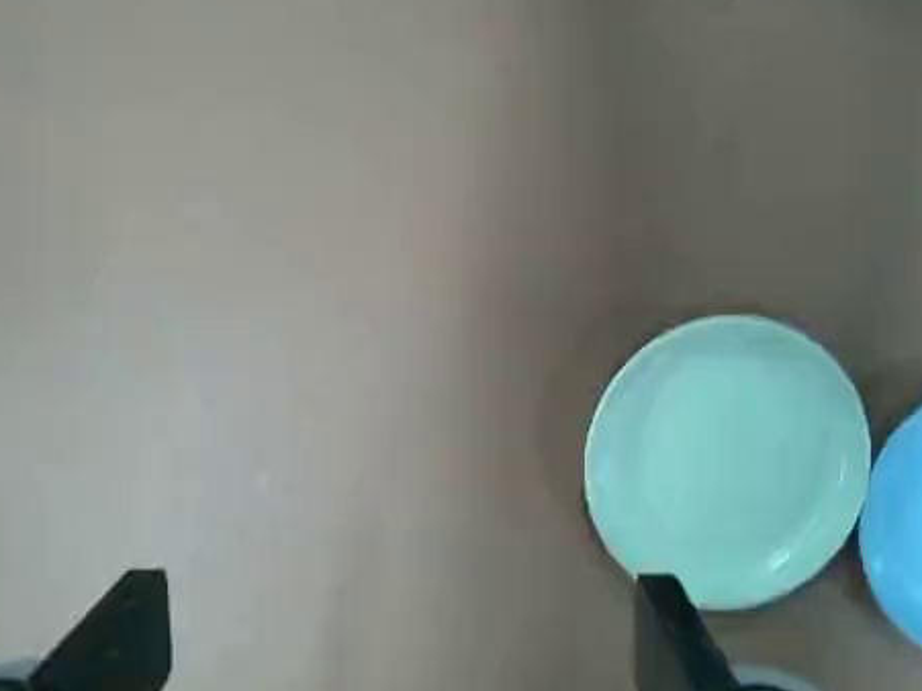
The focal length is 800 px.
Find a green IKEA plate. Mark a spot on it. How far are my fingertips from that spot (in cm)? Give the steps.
Where the fingertips would meet: pixel (407, 585), depth ≈ 15.6 cm
Green IKEA plate: pixel (728, 444), depth ≈ 55.0 cm
Forward = object depth - fingertip depth = 55.0 - 15.6 = 39.4 cm
Right of the fingertips ≈ 20.2 cm
Down from the fingertips ≈ 3.0 cm
Total distance = √(forward² + right² + down²) = √(39.4² + 20.2² + 3.0²) = 44.4 cm
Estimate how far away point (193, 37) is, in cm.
52.8
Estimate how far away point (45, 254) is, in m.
0.526
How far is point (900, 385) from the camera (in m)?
0.568
